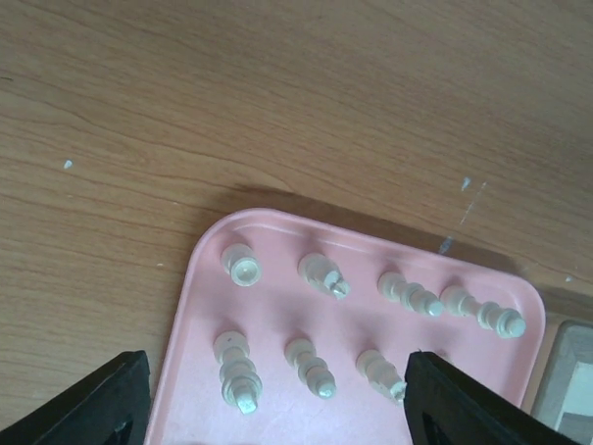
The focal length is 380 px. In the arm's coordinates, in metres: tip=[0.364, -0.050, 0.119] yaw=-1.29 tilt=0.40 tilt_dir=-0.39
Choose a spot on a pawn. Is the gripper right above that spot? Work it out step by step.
Pawn: at (413, 296)
Where the gripper would land: (225, 280)
Offset right in the image ≈ 0.089 m
Offset up in the image ≈ -0.007 m
Image right, in the arm's axes = (cos(yaw), sin(yaw)) = (cos(-1.29), sin(-1.29)) = (0.277, -0.961)
Image up, in the arm's axes = (-sin(yaw), cos(yaw)) = (0.961, 0.277)
Move = offset right · image right + offset up · image up = 0.089 · (0.277, -0.961) + (-0.007) · (0.961, 0.277) = (0.018, -0.087) m
Target = tip + move = (0.364, -0.050) + (0.018, -0.087) = (0.382, -0.137) m
Length of the move = √(0.018² + (-0.087)²) = 0.089 m
Lined up (within 0.02 m)? 0.089 ≥ 0.02, so no
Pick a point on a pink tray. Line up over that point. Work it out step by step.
Pink tray: at (356, 430)
Where the gripper would land: (225, 280)
Offset right in the image ≈ 0.076 m
Offset up in the image ≈ -0.097 m
Image right, in the arm's axes = (cos(yaw), sin(yaw)) = (cos(-1.29), sin(-1.29)) = (0.277, -0.961)
Image up, in the arm's axes = (-sin(yaw), cos(yaw)) = (0.961, 0.277)
Move = offset right · image right + offset up · image up = 0.076 · (0.277, -0.961) + (-0.097) · (0.961, 0.277) = (-0.072, -0.100) m
Target = tip + move = (0.364, -0.050) + (-0.072, -0.100) = (0.292, -0.150) m
Length of the move = √((-0.072)² + (-0.100)²) = 0.123 m
Already lined up (within 0.02 m)? 0.123 ≥ 0.02, so no
